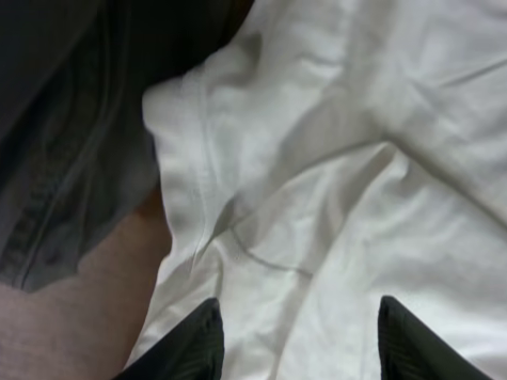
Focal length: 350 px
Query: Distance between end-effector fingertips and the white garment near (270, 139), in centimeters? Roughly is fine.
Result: 7 centimeters away.
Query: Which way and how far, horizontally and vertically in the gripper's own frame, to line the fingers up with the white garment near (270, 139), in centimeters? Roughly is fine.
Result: The gripper should go 1 centimeter to the left and 3 centimeters up.
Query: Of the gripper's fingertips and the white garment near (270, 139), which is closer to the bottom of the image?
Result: The gripper's fingertips are closer to the bottom edge than the white garment near (270, 139).
